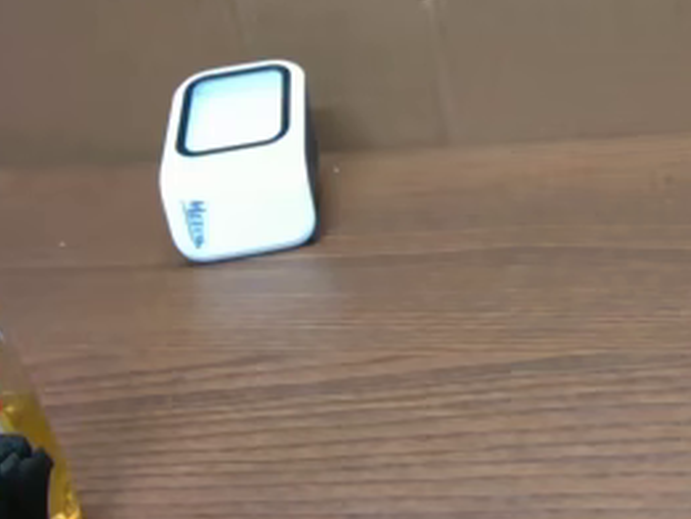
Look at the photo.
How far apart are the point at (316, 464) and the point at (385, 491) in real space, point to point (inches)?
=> 1.5 inches
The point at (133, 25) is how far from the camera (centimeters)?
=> Roughly 69.6 centimeters from the viewpoint.
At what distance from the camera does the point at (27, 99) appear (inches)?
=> 30.4 inches.
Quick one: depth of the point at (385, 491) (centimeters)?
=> It's about 35.8 centimeters away.
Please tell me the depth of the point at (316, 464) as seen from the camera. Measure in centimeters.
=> 38.3 centimeters, roughly.
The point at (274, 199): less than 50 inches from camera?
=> yes
